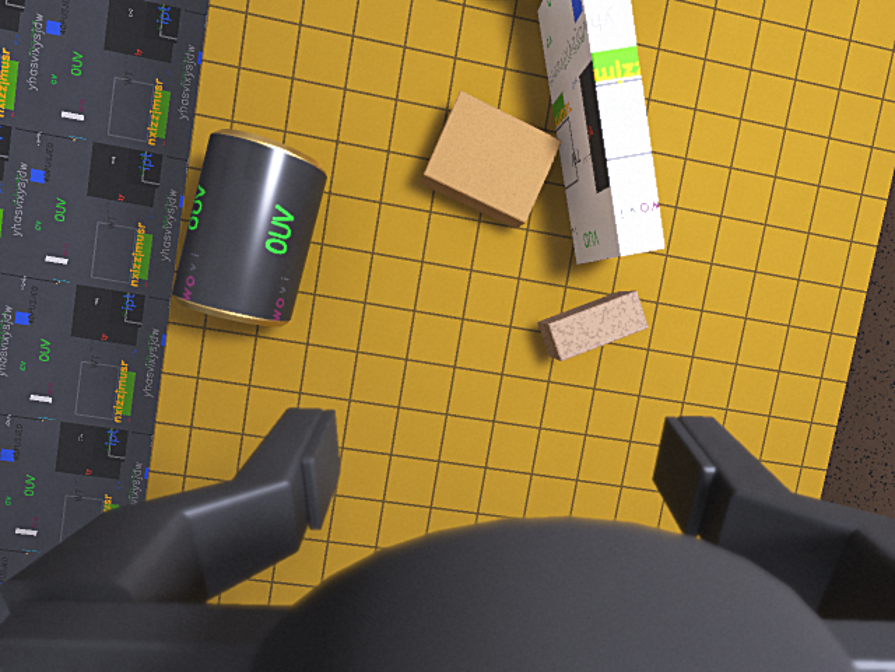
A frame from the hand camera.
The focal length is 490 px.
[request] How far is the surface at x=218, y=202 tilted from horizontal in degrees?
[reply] 18
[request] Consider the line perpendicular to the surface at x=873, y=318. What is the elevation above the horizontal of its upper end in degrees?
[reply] 0
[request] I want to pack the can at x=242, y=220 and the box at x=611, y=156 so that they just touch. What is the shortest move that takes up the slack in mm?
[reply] 171
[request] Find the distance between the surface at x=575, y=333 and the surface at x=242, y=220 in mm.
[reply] 232
